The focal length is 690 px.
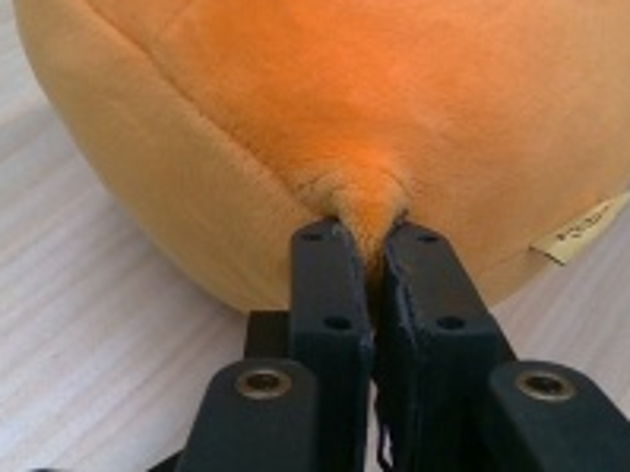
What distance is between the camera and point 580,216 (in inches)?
5.15

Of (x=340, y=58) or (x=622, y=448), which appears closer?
(x=622, y=448)

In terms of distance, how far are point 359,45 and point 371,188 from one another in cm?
2.8

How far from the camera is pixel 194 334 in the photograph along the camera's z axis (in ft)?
0.549

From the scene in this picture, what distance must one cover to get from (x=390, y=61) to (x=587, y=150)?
0.140 feet

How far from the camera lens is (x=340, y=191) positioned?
101 mm

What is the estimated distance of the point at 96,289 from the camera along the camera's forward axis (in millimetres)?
173

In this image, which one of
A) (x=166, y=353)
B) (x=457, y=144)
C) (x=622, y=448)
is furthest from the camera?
(x=166, y=353)

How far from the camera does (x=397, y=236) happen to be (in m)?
0.099

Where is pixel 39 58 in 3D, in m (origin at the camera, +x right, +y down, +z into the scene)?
(-0.050, -0.032, 0.123)

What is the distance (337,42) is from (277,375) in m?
0.062

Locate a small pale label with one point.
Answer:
(584,226)

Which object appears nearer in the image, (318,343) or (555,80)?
(318,343)

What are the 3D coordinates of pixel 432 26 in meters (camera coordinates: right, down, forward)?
(0.019, -0.035, 0.115)

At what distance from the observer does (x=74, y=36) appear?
0.395 ft

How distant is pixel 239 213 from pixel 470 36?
0.160 ft

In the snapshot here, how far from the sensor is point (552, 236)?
0.419 ft

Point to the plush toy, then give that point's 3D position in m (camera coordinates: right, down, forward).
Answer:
[327,55], at (0.002, -0.030, 0.114)

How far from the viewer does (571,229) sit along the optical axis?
0.130m
